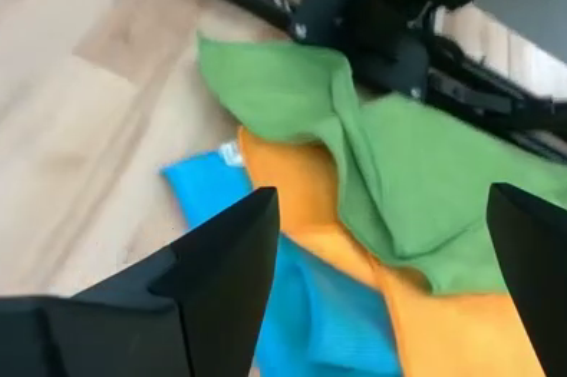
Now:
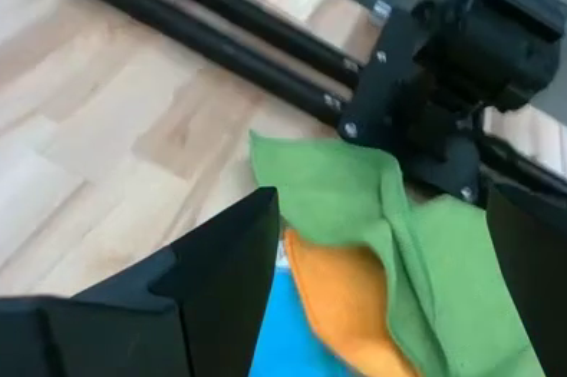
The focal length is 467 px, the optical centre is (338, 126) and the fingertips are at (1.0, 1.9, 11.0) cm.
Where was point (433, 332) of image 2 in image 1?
[381, 216]
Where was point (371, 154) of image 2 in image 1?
[322, 56]
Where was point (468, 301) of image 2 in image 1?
[414, 188]
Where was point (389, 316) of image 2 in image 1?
[340, 204]
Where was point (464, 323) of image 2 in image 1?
[410, 206]
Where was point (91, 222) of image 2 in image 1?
[35, 125]
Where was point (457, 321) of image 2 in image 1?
[403, 205]
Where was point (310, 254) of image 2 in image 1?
[262, 149]
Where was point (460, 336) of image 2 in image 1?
[406, 218]
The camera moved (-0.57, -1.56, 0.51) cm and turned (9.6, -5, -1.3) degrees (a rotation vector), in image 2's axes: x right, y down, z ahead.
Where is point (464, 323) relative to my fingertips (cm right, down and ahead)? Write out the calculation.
Same point in image 1: (410, 206)
Lens distortion: small
Without the rotation = (410, 206) rotated by (-9.6, 5, 1.3) degrees = (454, 294)
Parallax in y = 294 - 323 = -29 px
Pixels from centre = 294 - 126 = 168 px
Depth = (focal length * move down - pixels from centre * move ahead) / parallax = (467 * (-1.56) - 168 * 0.51) / (-29) = (-728.52 - 85.68) / (-29) = -814.2 / (-29) = 28.1 cm
Right of the camera = (x - centre x) * depth / focal length = (464 - 338) * 28.1 / 467 = 7.6 cm
Down from the camera = (y - centre y) * depth / focal length = (323 - 126) * 28.1 / 467 = 11.9 cm
From the fingertips = (right, down, depth) - fingertips = (7.6, 11.9, 28.1) - (1.0, 1.9, 11.0) = (6.6, 10.0, 17.1) cm
Between the fingers? no
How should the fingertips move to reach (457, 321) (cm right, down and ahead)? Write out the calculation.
Same point in image 1: (403, 205)
Lens distortion: small, but the point shifts too little to triangulate reliably
Estimated depth ~ 27.4 cm
Right of the camera ~ 7.0 cm
Down from the camera ~ 11.6 cm
From the fingertips = (right, down, depth) - fingertips = (7.0, 11.6, 27.4) - (1.0, 1.9, 11.0) = (6.0, 9.7, 16.4) cm
Between the fingers? no
